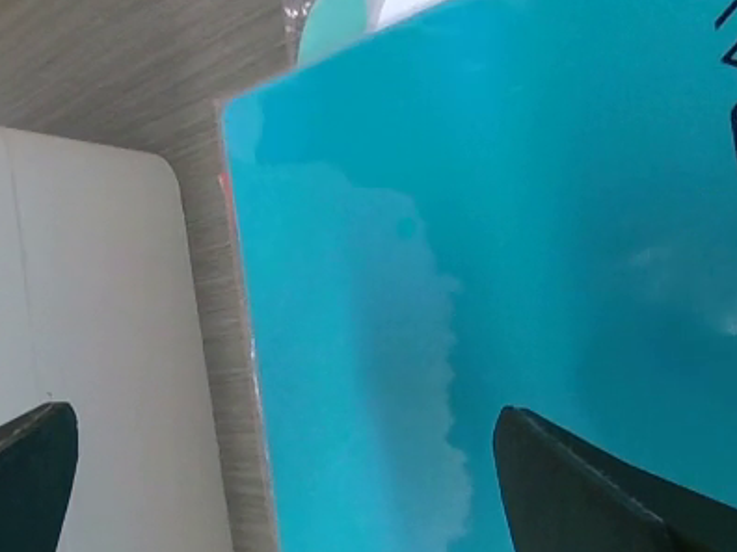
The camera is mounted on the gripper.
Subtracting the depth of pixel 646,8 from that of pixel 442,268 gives 26 mm.
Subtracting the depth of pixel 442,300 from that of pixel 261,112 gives 36 mm.
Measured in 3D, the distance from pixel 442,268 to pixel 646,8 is 76 mm.
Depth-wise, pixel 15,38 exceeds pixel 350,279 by 167 mm.
